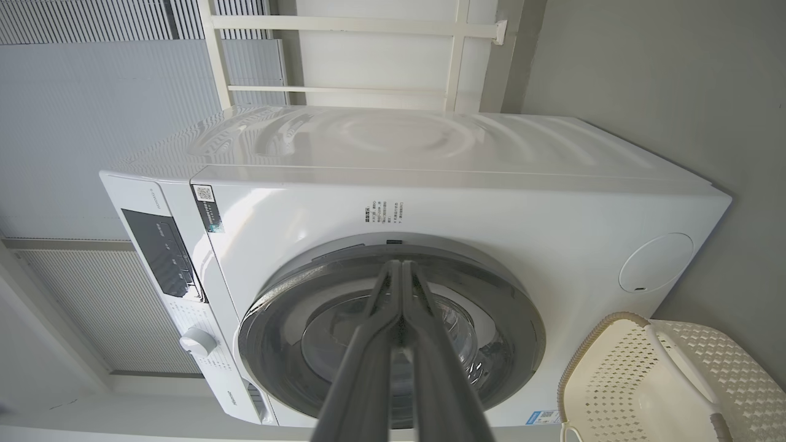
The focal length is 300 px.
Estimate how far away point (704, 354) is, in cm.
31.3
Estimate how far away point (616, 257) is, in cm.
37.9
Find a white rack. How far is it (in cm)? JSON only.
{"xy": [459, 29], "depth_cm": 89.6}
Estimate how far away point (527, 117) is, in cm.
62.7
